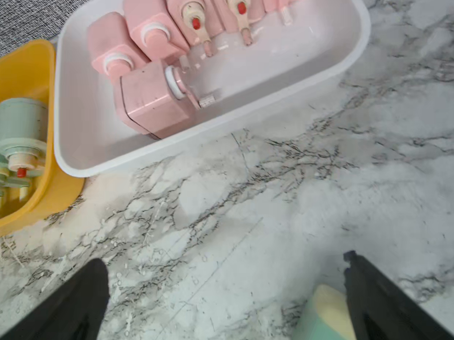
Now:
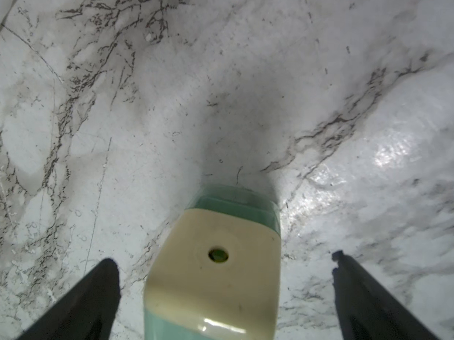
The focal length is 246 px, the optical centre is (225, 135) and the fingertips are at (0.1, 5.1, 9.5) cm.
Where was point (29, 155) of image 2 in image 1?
[194, 202]
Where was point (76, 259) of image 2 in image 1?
[177, 297]
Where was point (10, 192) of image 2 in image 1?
[161, 219]
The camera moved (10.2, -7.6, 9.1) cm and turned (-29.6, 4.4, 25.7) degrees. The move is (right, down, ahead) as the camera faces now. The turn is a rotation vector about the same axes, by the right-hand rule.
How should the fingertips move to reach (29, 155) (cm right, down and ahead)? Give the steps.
Match in image 1: (194, 202)
Lens distortion: small
Without the rotation = (194, 202) rotated by (29.6, -4.4, -25.7) degrees = (179, 88)
Parallax in x = 179 − 29 = 150 px
Pixels from centre = 179 − 225 = -46 px
Depth = (focal length × move right − pixels from centre × move ahead) ÷ parallax = (246 × 10.2 − (-46) × 9.1) ÷ 150 = (2509.2 − (-418.6)) ÷ 150 = 2927.8 ÷ 150 = 19.5 cm
Right of the camera = (x − centre x) × depth ÷ focal length = (29 − 225) × 19.5 ÷ 246 = -15.5 cm
Down from the camera = (y − centre y) × depth ÷ focal length = (155 − 135) × 19.5 ÷ 246 = 1.6 cm
Offset = (right, down, depth) − fingertips = (-15.5, 1.6, 19.5) − (0.1, 5.1, 9.5) = (-15.6, -3.5, 10.0) cm
Is that point where the fingertips would close? no
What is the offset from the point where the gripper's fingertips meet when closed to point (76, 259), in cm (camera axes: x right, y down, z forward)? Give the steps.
Match in image 1: (177, 297)
Lens distortion: small
Without the rotation = (177, 297) rotated by (29.6, -4.4, -25.7) degrees = (205, 163)
Parallax in x = 205 − 76 = 129 px
Pixels from centre = 205 − 225 = -20 px
Depth = (focal length × move right − pixels from centre × move ahead) ÷ parallax = (246 × 10.2 − (-20) × 9.1) ÷ 129 = (2509.2 − (-182)) ÷ 129 = 2691.2 ÷ 129 = 20.9 cm
Right of the camera ≈ -12.6 cm
Down from the camera ≈ 9.9 cm
Offset = (right, down, depth) − fingertips = (-12.6, 9.9, 20.9) − (0.1, 5.1, 9.5) = (-12.7, 4.8, 11.4) cm
Is that point where the fingertips would close? no
